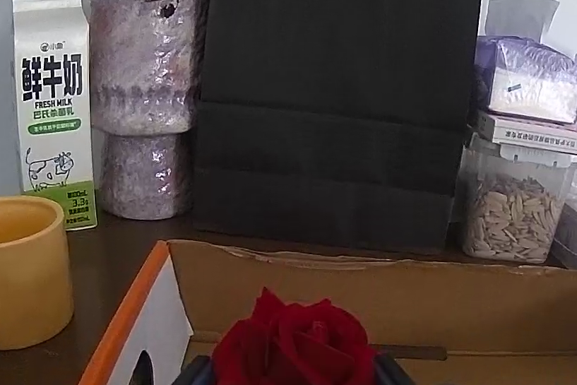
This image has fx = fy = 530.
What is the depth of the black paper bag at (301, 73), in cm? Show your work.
Real span: about 25.3 cm
Edges: (202, 61), (474, 95)
Apparent span = sqrt((474 - 202)^2 + (95 - 61)^2) = 274 px
Depth = focal length * real span / apparent span = 530 * 25.3 / 274 = 48.9 cm
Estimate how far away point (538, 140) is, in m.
0.428
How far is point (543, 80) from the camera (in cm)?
42.8
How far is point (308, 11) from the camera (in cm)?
45.2
